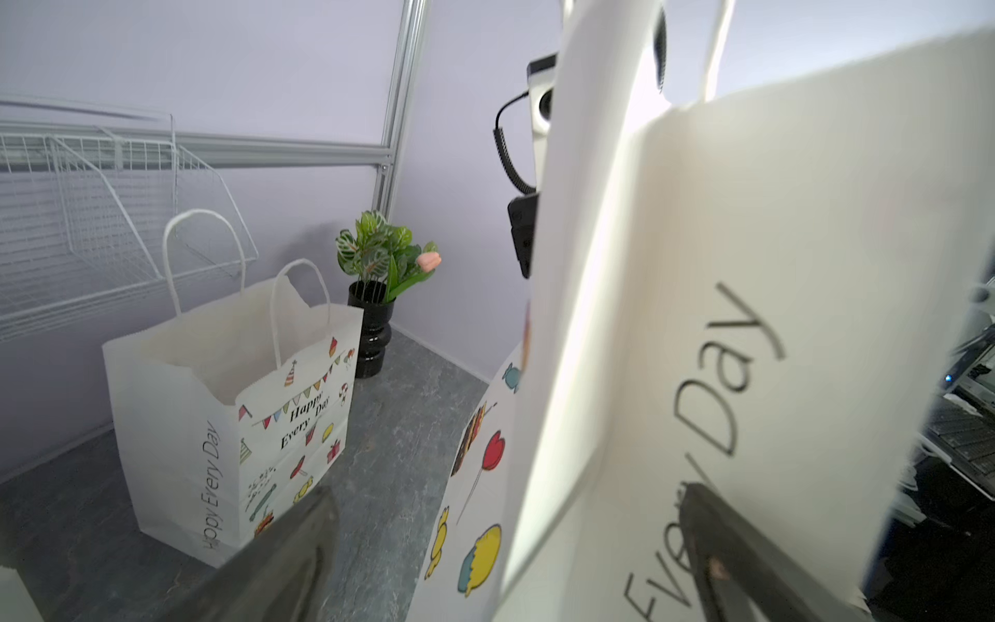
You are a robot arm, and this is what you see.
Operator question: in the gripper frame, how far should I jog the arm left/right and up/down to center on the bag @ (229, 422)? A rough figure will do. Move 25 centimetres to the left and 15 centimetres down.
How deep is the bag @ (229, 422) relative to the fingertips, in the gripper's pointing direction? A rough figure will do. About 18 centimetres along the axis.
